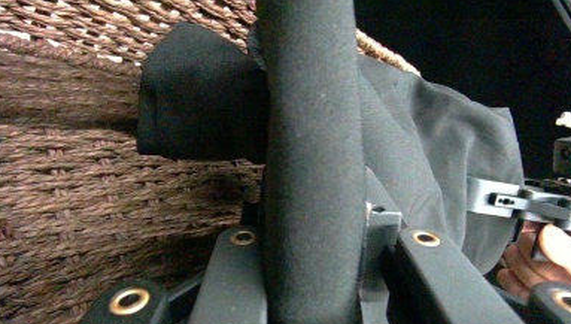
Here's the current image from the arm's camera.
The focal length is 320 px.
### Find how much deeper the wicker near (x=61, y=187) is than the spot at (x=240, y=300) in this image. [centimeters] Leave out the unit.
11.3

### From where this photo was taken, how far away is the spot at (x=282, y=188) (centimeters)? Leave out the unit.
6.1

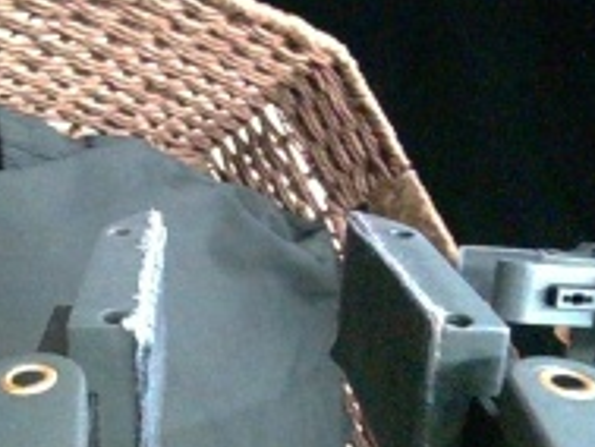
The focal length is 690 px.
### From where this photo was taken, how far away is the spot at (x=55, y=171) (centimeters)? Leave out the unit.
23.9

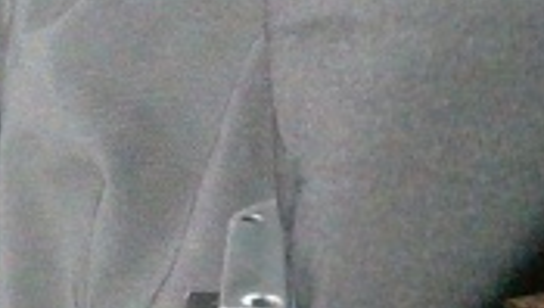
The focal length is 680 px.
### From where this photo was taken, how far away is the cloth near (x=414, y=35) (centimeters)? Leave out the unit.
6.5

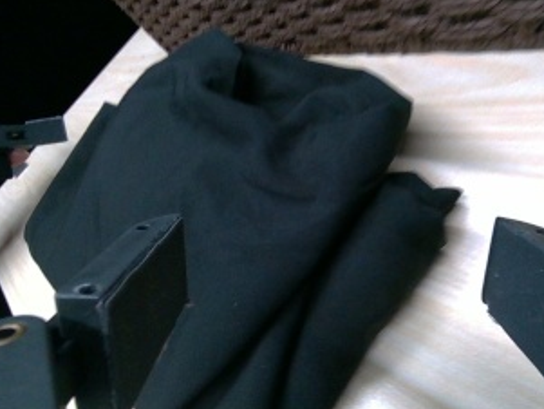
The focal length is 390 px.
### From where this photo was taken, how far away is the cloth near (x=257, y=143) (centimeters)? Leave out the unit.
16.1

